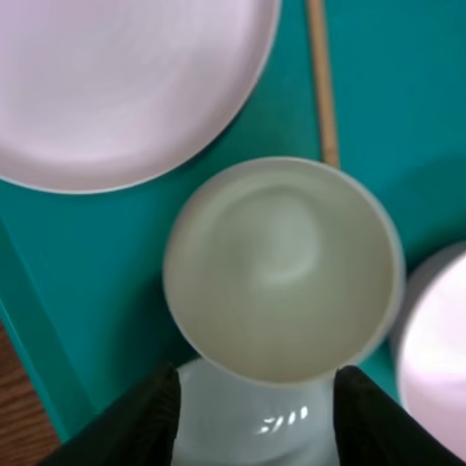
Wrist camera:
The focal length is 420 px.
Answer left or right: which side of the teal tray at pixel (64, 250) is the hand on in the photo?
right
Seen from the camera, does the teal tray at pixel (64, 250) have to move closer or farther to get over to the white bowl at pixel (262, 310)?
closer
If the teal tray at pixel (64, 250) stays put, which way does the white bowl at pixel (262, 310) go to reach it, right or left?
left
